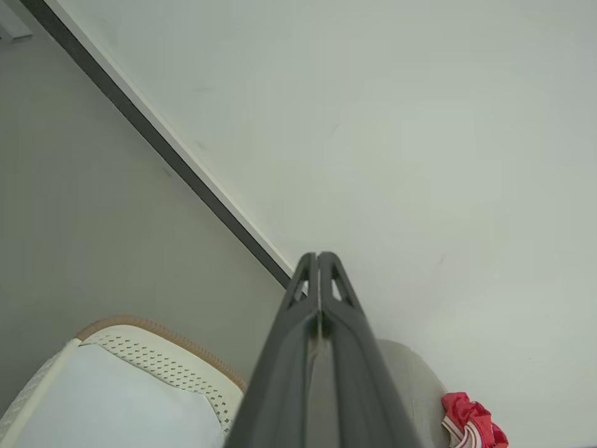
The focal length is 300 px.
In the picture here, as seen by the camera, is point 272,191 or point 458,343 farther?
point 458,343

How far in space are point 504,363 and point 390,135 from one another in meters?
0.891

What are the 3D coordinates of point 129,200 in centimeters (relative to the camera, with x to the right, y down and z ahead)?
(-33.5, -4.7, 61.4)

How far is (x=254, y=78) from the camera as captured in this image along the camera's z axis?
23.44 inches

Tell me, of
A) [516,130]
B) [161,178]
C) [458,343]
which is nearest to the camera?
[516,130]

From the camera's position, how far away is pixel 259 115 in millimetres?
634

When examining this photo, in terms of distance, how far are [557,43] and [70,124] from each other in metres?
0.862

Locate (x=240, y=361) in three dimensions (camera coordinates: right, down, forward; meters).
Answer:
(-0.129, 0.311, 0.675)

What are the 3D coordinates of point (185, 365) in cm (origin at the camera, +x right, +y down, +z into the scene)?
(-16.8, 21.0, 44.5)

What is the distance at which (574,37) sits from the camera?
0.462 m

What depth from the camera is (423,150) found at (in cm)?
61.3

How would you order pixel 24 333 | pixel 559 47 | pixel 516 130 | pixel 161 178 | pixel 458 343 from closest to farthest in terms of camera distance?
1. pixel 24 333
2. pixel 559 47
3. pixel 516 130
4. pixel 161 178
5. pixel 458 343

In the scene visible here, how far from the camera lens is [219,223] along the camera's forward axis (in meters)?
0.801

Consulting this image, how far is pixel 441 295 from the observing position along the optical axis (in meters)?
0.832

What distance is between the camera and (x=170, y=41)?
0.583 meters

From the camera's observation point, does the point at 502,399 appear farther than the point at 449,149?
Yes

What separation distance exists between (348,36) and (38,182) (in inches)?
22.18

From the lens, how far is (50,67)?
584mm

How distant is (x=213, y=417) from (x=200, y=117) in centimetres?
57.3

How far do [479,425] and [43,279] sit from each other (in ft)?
2.465

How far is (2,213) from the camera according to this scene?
433 mm

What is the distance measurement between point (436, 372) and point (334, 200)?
2.600 feet

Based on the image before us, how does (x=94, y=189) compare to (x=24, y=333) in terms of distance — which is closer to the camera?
(x=24, y=333)
